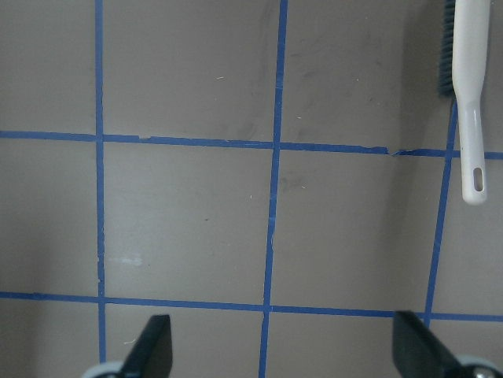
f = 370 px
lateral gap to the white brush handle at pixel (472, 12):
9.4in to the right
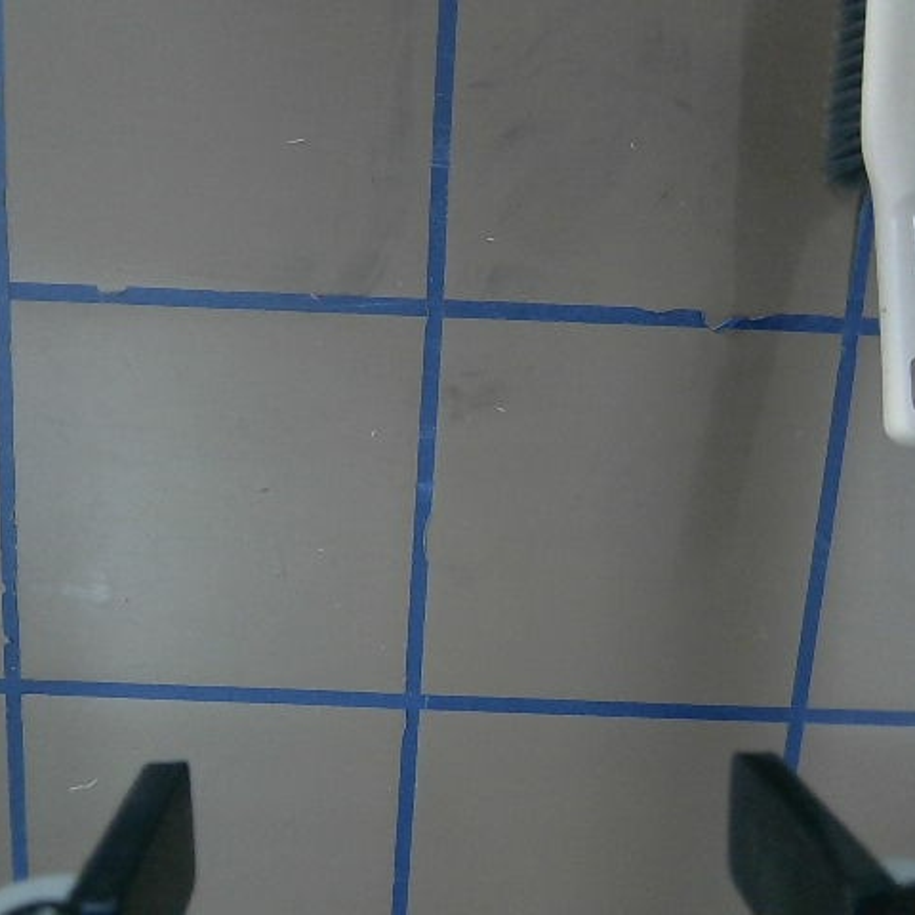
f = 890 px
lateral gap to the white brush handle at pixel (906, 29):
9.1in to the right
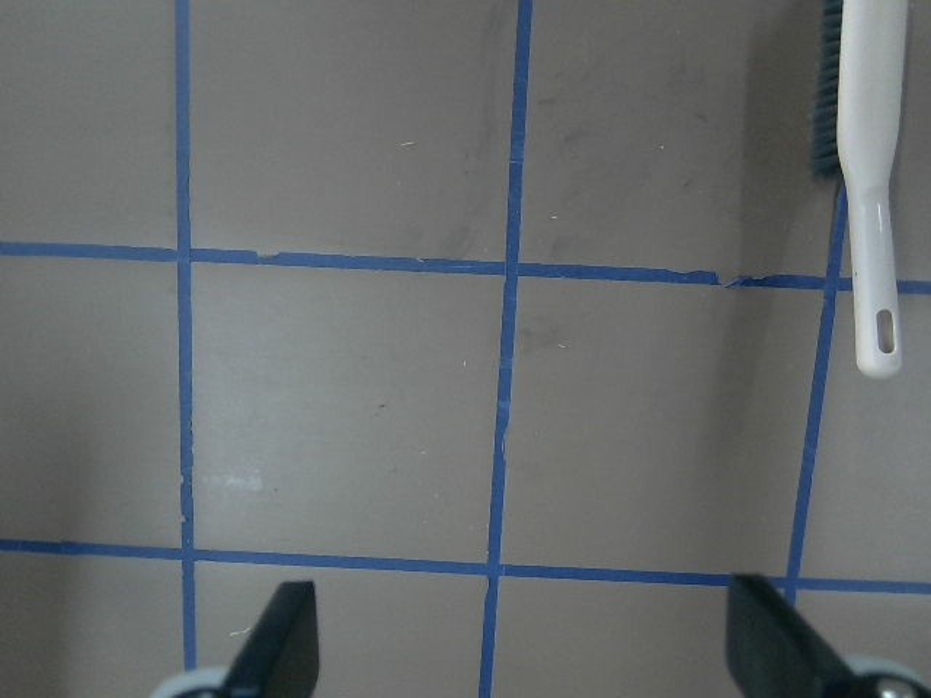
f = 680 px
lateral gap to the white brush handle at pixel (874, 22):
9.4in to the right
